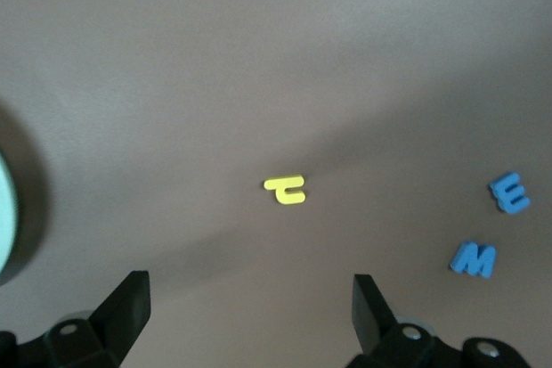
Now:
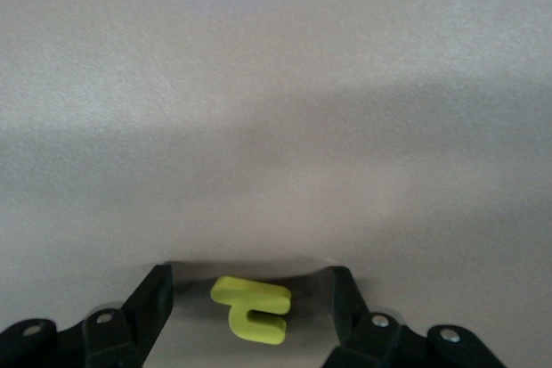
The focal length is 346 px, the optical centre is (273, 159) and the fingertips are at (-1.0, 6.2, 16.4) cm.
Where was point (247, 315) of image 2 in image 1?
[284, 191]
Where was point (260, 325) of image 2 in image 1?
[291, 195]
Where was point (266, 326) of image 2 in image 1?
[294, 194]
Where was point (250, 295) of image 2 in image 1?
[283, 182]
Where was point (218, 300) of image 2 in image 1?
[269, 188]
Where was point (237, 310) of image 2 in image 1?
[279, 190]
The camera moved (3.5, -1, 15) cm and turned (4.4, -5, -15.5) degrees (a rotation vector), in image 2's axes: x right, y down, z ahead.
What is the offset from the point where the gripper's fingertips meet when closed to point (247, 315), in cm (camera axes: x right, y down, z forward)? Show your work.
Same point in image 1: (284, 191)
Lens distortion: small
Corrected for the turn = (284, 191) rotated by (-4.4, 5, 15.5) degrees = (302, 224)
Disparity in y = 224 − 315 = -91 px
Pixels from centre = 224 − 159 = 65 px
Depth = (focal length × move down − pixels from centre × move ahead) ÷ disparity = (346 × (-1) − 65 × 15) ÷ (-91) = (-346 − 975) ÷ (-91) = -1321 ÷ (-91) = 14.5 cm
Right of the camera = (x − centre x) × depth ÷ focal length = (247 − 273) × 14.5 ÷ 346 = -1.1 cm
Down from the camera = (y − centre y) × depth ÷ focal length = (315 − 159) × 14.5 ÷ 346 = 6.5 cm
From the fingertips = (right, down, depth) − fingertips = (-1.1, 6.5, 14.5) − (-1.0, 6.2, 16.4) = (-0.1, 0.3, -1.9) cm
Between the fingers? yes
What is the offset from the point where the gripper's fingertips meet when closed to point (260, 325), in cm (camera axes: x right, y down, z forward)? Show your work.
Same point in image 1: (291, 195)
Lens distortion: small
Corrected for the turn = (291, 195) rotated by (-4.4, 5, 15.5) degrees = (307, 230)
Disparity in y = 230 − 325 = -95 px
Pixels from centre = 230 − 159 = 71 px
Depth = (focal length × move down − pixels from centre × move ahead) ÷ disparity = (346 × (-1) − 71 × 15) ÷ (-95) = (-346 − 1065) ÷ (-95) = -1411 ÷ (-95) = 14.9 cm
Right of the camera = (x − centre x) × depth ÷ focal length = (260 − 273) × 14.9 ÷ 346 = -0.6 cm
Down from the camera = (y − centre y) × depth ÷ focal length = (325 − 159) × 14.9 ÷ 346 = 7.1 cm
From the fingertips = (right, down, depth) − fingertips = (-0.6, 7.1, 14.9) − (-1.0, 6.2, 16.4) = (0.4, 0.9, -1.5) cm
Between the fingers? yes
